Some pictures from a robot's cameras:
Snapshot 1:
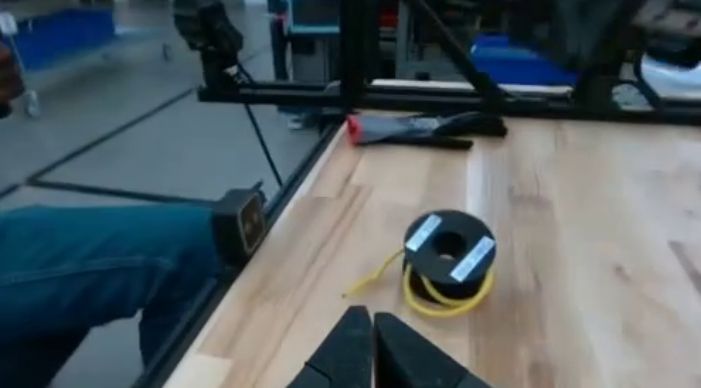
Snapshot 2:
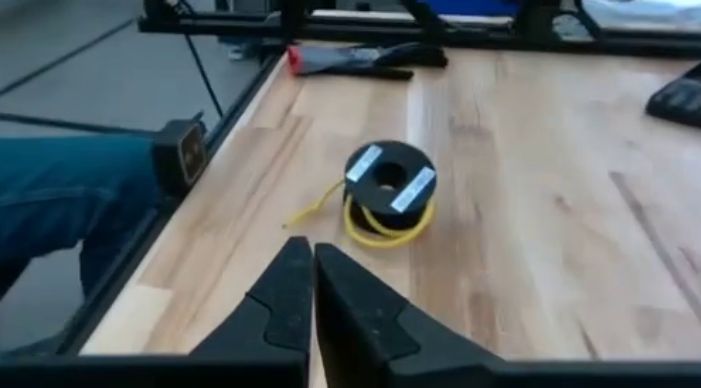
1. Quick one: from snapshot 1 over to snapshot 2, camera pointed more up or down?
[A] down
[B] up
A
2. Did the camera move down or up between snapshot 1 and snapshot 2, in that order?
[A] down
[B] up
A
